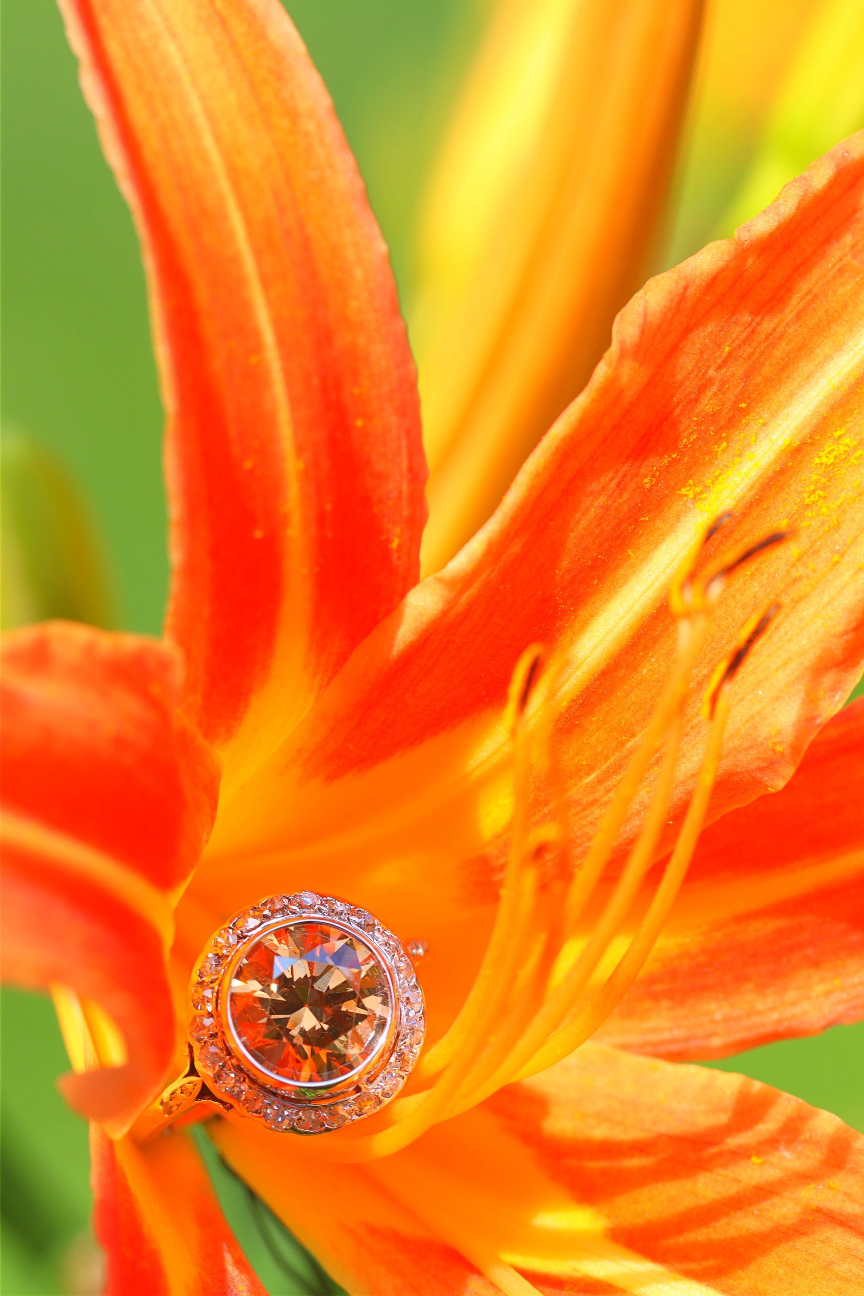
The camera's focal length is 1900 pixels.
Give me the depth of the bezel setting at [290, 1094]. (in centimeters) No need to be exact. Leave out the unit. 10
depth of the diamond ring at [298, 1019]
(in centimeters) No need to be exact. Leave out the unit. 10
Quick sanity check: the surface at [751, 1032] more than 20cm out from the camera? no
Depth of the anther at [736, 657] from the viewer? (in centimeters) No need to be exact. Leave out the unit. 10
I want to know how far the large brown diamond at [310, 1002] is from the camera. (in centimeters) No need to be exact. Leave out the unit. 10
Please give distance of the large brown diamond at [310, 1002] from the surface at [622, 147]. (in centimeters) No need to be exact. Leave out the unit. 5
